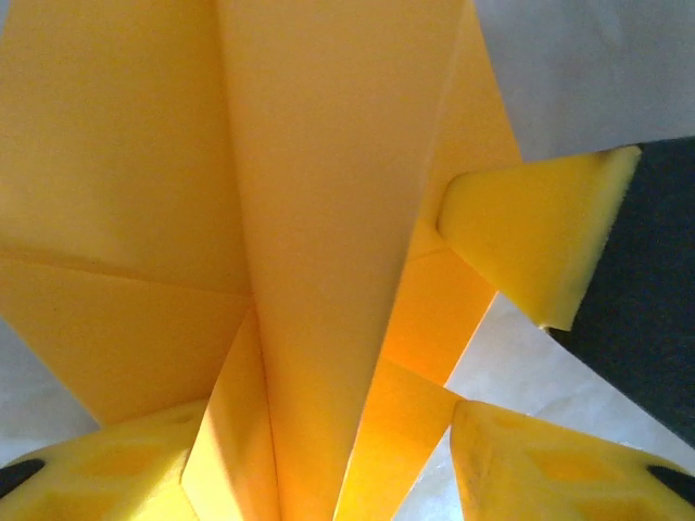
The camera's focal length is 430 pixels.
closer to viewer pixel [404, 319] vs pixel [548, 379]: pixel [404, 319]
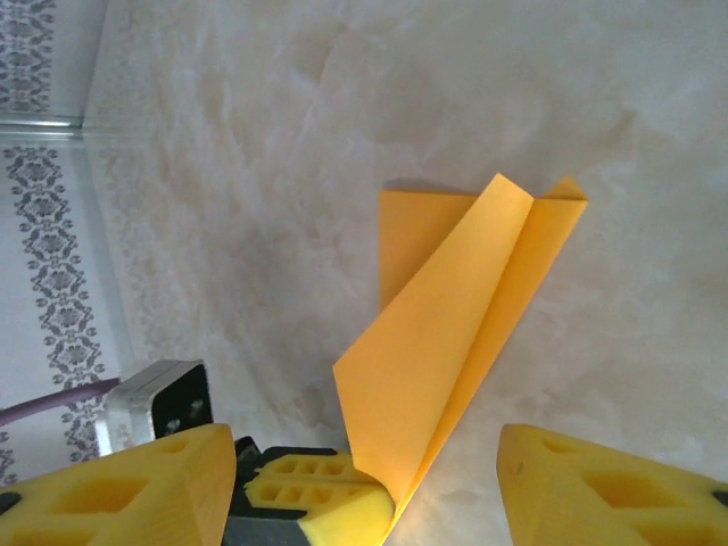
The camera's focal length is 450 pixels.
closer to viewer pixel [203, 312] vs pixel [298, 332]: pixel [298, 332]
